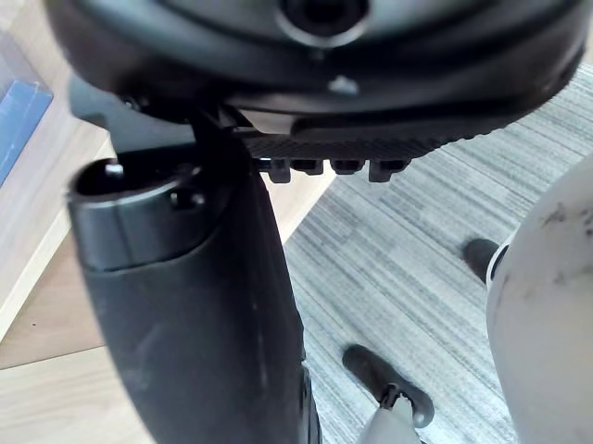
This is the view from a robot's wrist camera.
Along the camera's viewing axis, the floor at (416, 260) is 0.602 m out.
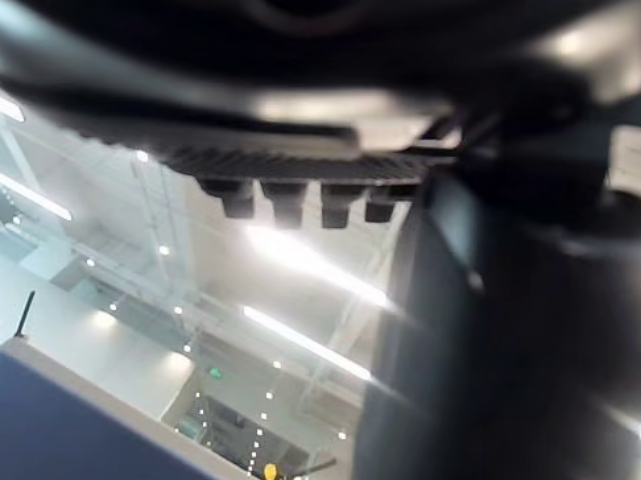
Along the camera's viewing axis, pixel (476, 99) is 0.052 m out.
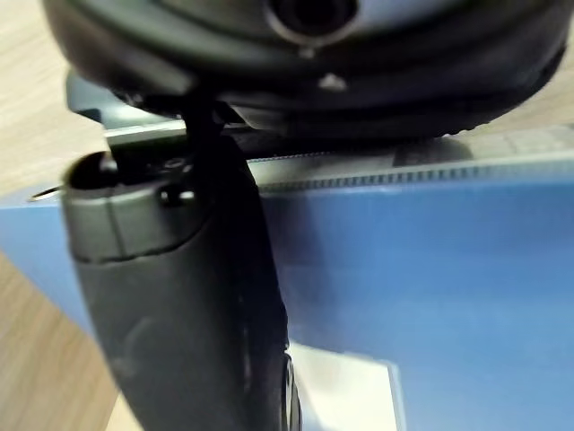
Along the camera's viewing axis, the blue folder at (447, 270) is 0.079 m out.
